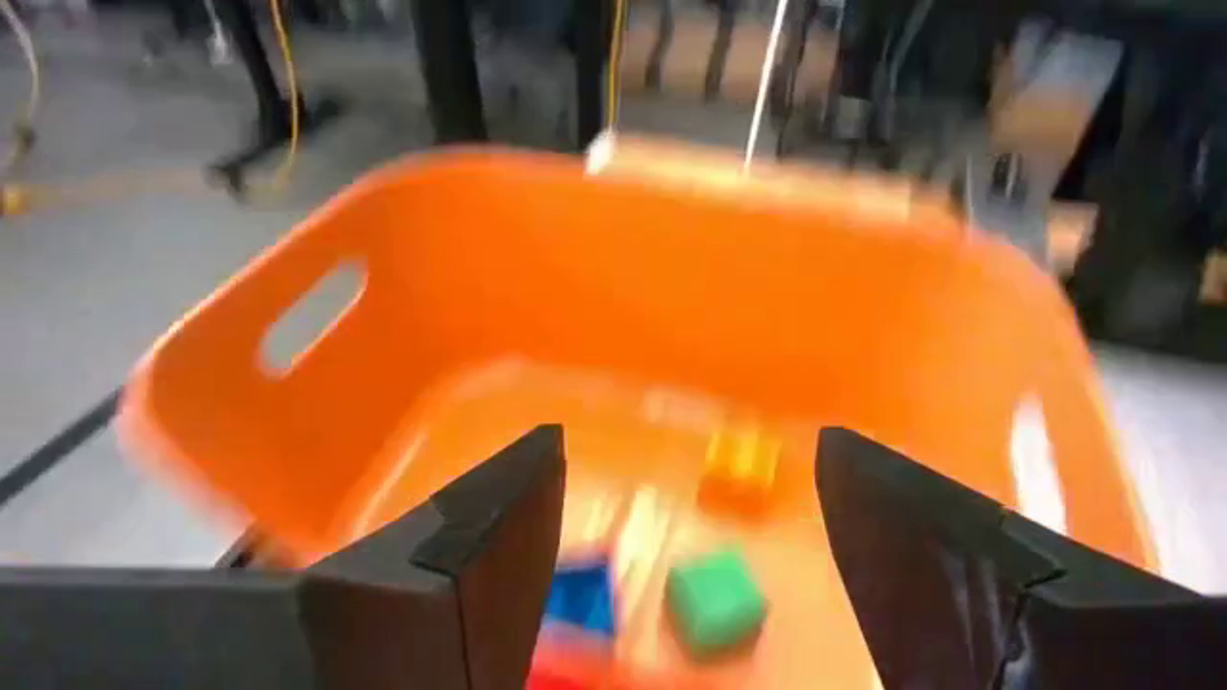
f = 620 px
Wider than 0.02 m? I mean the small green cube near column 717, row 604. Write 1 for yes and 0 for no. 1
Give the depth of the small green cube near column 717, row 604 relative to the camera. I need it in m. Roughly 0.220 m.
